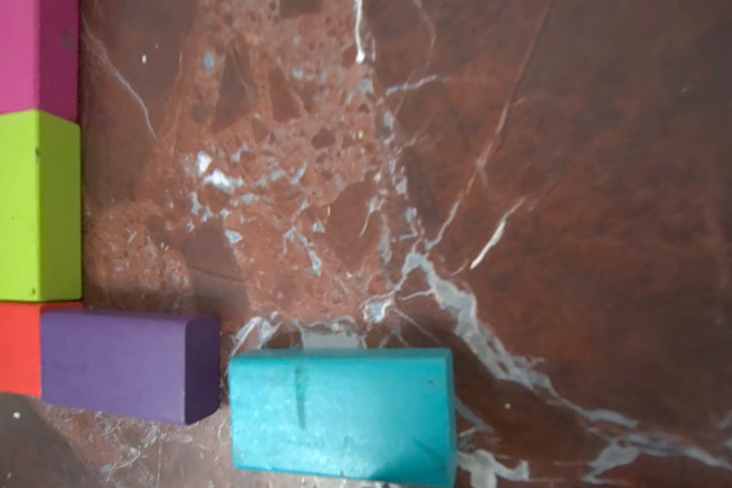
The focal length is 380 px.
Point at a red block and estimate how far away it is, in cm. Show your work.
Pixel: (10, 319)
Opposite edges: (31, 303), (31, 395)
Size in pixels = 395 - 303 = 92 px
Real size: about 2.9 cm
Depth = focal length * real size / size in pixels = 380 * 2.9 / 92 = 12.0 cm
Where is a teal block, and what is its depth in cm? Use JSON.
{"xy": [345, 413], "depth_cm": 9.5}
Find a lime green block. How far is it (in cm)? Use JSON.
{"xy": [29, 143], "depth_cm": 12.6}
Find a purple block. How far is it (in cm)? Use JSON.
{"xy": [127, 364], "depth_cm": 11.6}
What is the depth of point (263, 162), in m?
0.117
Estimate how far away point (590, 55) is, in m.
0.091
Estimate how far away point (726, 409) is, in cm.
8.5
